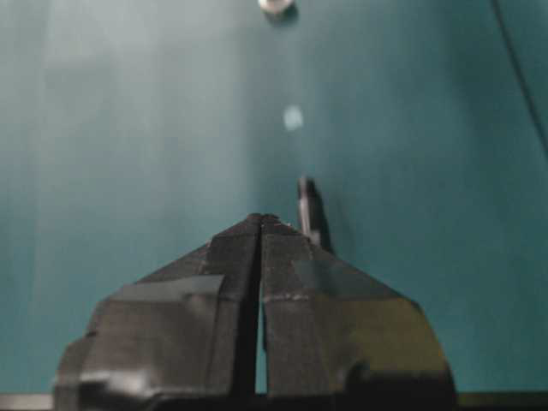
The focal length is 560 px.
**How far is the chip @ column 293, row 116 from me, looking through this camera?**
Roughly 368 mm.

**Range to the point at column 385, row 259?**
Estimated at 327 mm.

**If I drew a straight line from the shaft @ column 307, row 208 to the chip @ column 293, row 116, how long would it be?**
It comes to 66 mm.

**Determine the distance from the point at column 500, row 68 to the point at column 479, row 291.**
Just about 149 mm.

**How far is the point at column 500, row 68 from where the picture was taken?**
360 mm or so.

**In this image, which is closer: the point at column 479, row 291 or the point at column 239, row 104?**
Going with the point at column 479, row 291.

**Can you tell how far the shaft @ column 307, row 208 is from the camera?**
That's 343 mm.

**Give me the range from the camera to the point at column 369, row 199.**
Maybe 340 mm.

